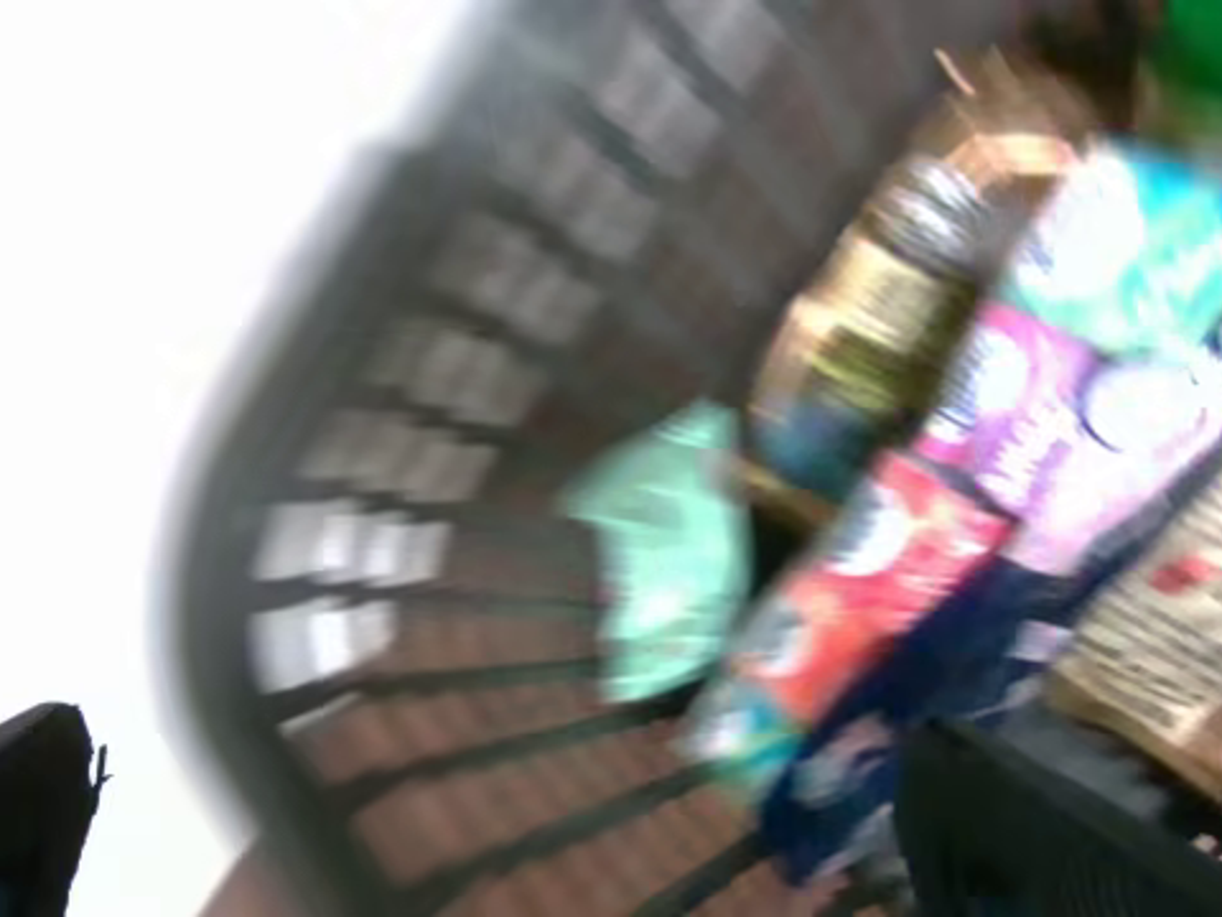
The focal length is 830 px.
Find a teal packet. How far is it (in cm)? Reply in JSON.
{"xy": [1139, 255], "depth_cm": 23.1}
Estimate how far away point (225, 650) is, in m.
0.247
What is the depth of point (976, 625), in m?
0.259
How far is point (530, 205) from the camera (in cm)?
27.0
